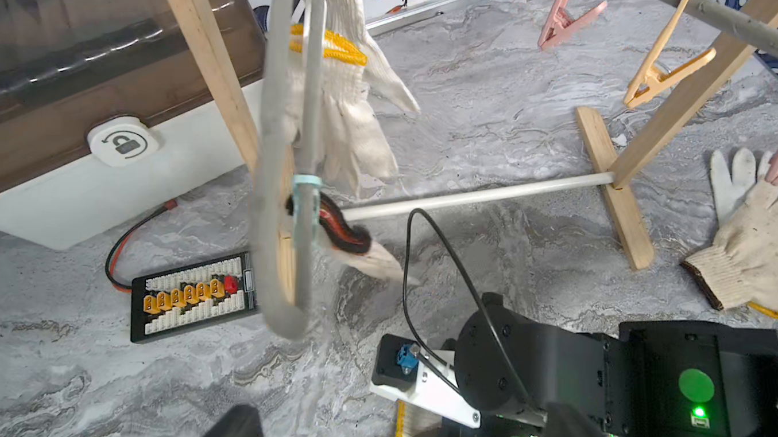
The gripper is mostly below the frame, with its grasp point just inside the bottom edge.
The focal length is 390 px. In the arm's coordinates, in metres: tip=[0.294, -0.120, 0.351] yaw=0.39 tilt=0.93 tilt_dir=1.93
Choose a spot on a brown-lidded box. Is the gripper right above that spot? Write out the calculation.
Brown-lidded box: at (41, 62)
Going straight down, the gripper lands at: (395, 415)
Error right in the picture ≈ -0.285 m
Error up in the picture ≈ 0.237 m
Picture right, in the arm's axes = (cos(yaw), sin(yaw)) = (cos(0.39), sin(0.39)) = (0.925, 0.380)
Picture up, in the arm's axes = (-sin(yaw), cos(yaw)) = (-0.380, 0.925)
Move = error right × picture right + error up × picture up = -0.285 × (0.925, 0.380) + 0.237 × (-0.380, 0.925) = (-0.354, 0.111) m
New position = tip + move = (0.294, -0.120) + (-0.354, 0.111) = (-0.060, -0.009) m
Distance to move = √((-0.354)² + 0.111²) = 0.371 m
Lined up (within 0.02 m)? 0.371 ≥ 0.02, so no
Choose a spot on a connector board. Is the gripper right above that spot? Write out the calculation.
Connector board: at (193, 295)
Going straight down, the gripper lands at: (395, 415)
Error right in the picture ≈ -0.225 m
Error up in the picture ≈ 0.113 m
Picture right, in the arm's axes = (cos(yaw), sin(yaw)) = (cos(0.39), sin(0.39)) = (0.925, 0.380)
Picture up, in the arm's axes = (-sin(yaw), cos(yaw)) = (-0.380, 0.925)
Move = error right × picture right + error up × picture up = -0.225 × (0.925, 0.380) + 0.113 × (-0.380, 0.925) = (-0.251, 0.019) m
New position = tip + move = (0.294, -0.120) + (-0.251, 0.019) = (0.043, -0.101) m
Distance to move = √((-0.251)² + 0.019²) = 0.252 m
Lined up (within 0.02 m)? 0.252 ≥ 0.02, so no
